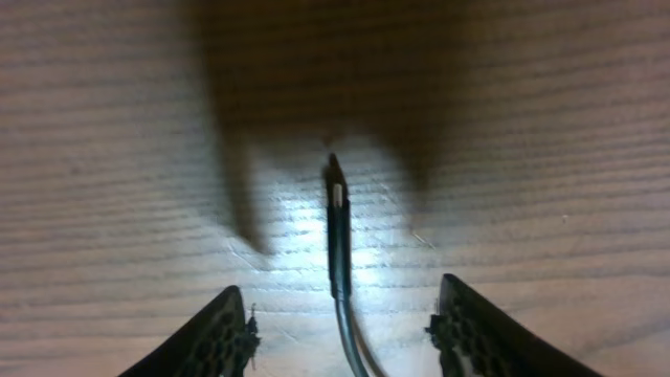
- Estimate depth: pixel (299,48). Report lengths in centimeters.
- about 8.5 centimeters
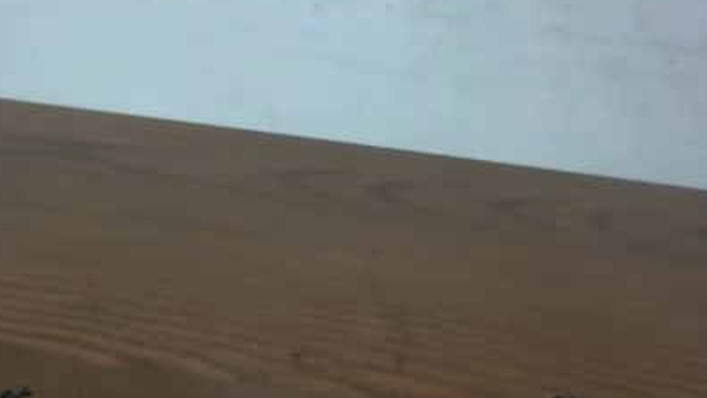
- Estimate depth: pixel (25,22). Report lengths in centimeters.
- about 55.7 centimeters
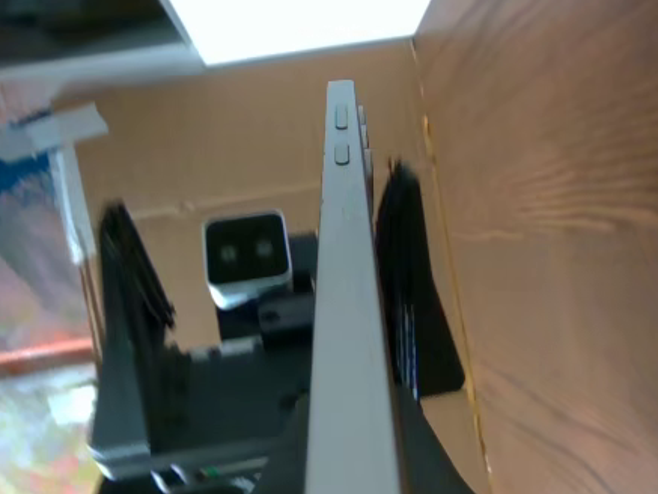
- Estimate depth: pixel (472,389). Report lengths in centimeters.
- about 81.2 centimeters
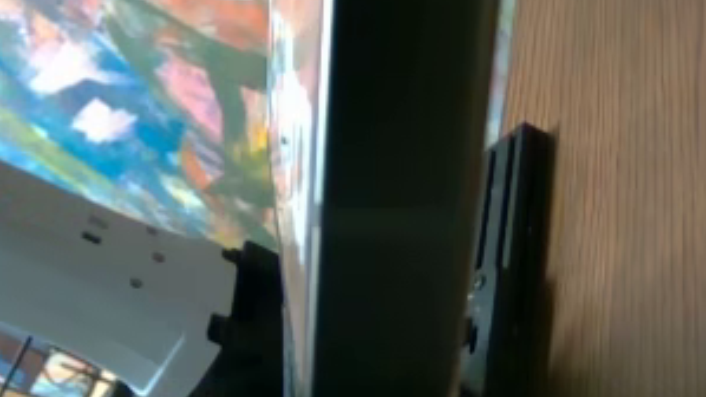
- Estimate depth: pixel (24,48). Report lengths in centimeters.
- about 115.9 centimeters
